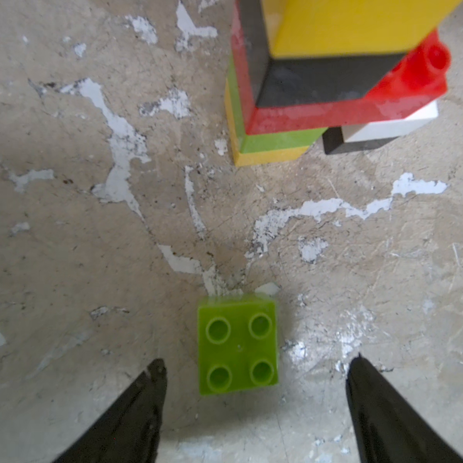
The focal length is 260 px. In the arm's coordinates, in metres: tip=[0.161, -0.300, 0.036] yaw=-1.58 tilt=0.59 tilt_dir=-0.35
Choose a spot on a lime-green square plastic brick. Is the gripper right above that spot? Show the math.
Lime-green square plastic brick: at (237, 344)
Going straight down, the gripper lands at: (260, 368)
Gap right in the picture ≈ -0.008 m
Gap up in the picture ≈ 0.008 m
Picture right, in the arm's axes = (cos(yaw), sin(yaw)) = (cos(-1.58), sin(-1.58)) = (-0.009, -1.000)
Picture up, in the arm's axes = (-sin(yaw), cos(yaw)) = (1.000, -0.009)
Move = gap right × picture right + gap up × picture up = -0.008 × (-0.009, -1.000) + 0.008 × (1.000, -0.009) = (0.008, 0.008) m
Goal = tip + move = (0.161, -0.300) + (0.008, 0.008) = (0.169, -0.292) m
Distance to move = √(0.008² + 0.008²) = 0.011 m
Lined up (within 0.02 m)? 0.011 < 0.02, so yes
